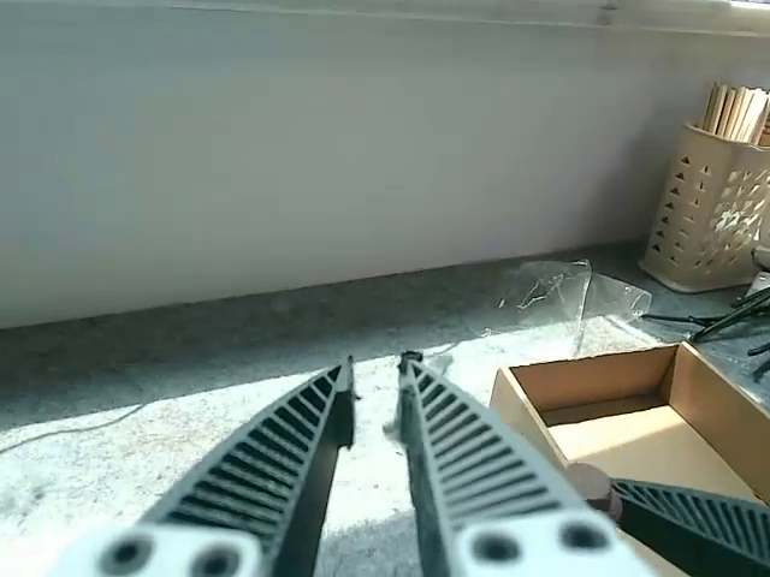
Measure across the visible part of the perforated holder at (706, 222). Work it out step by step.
True span: about 15.2 cm
Opposite edges: (691, 290), (735, 142)
Apparent span = sqrt((735 - 691)^2 + (290 - 142)^2) = 154 px
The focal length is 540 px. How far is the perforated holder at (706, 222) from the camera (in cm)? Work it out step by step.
Distance = focal length * true span / apparent span = 540 * 15.2 / 154 = 53.3 cm
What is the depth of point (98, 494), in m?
0.311
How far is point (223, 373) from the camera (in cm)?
40.7
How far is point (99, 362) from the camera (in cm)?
40.8
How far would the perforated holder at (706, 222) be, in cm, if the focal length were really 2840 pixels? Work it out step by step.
Distance = focal length * true span / apparent span = 2840 * 15.2 / 154 = 280.3 cm
